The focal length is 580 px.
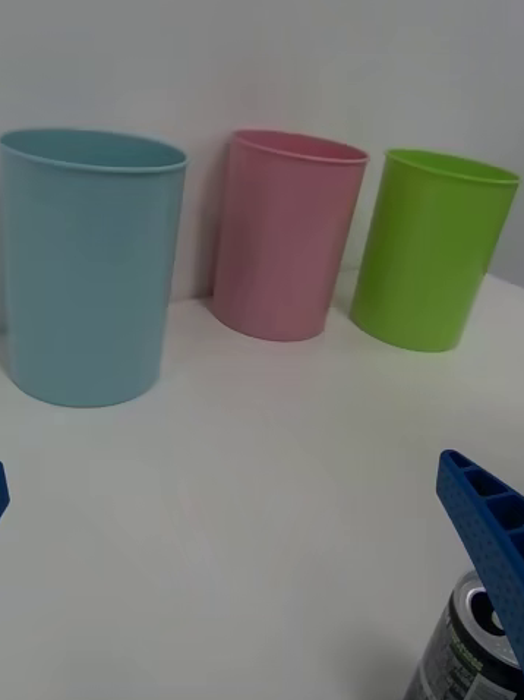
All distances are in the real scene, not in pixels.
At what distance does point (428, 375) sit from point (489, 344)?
157 millimetres

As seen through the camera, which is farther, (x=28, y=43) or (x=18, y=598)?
(x=28, y=43)

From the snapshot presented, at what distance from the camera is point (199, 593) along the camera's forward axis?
377 mm

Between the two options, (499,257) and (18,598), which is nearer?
(18,598)

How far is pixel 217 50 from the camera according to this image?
24.34 inches

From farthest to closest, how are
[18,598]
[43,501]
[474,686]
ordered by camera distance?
[43,501]
[18,598]
[474,686]

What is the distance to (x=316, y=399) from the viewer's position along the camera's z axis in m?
0.608

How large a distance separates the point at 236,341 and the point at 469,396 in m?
0.270

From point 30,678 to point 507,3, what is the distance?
3.470 feet

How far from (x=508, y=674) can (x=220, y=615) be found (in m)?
0.170

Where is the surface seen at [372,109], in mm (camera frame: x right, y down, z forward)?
(159, -346, 813)

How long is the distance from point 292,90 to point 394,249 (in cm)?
23.9

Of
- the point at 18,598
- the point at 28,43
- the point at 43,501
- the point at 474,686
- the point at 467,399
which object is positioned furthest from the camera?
the point at 467,399

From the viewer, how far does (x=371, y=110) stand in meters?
0.813

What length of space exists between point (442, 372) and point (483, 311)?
0.816 ft

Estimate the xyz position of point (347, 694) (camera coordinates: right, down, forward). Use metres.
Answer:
(0.048, 0.193, 0.338)

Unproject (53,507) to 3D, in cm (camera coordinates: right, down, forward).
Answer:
(-15.2, 11.4, 41.7)

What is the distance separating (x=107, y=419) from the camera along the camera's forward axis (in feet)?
1.692

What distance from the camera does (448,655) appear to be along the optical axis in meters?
0.281

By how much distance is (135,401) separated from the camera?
0.547m

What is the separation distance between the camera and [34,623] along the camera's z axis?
1.110 ft

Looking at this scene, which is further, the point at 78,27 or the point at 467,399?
the point at 467,399

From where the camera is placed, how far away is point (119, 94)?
0.573 m
